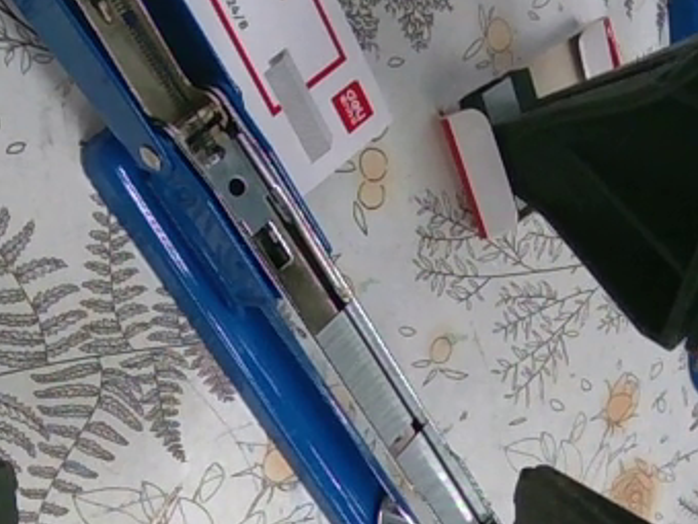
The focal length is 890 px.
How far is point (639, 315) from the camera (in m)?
0.22
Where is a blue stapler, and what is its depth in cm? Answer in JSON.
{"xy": [187, 175], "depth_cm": 17.9}
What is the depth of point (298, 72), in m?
0.21
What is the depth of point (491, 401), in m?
0.28
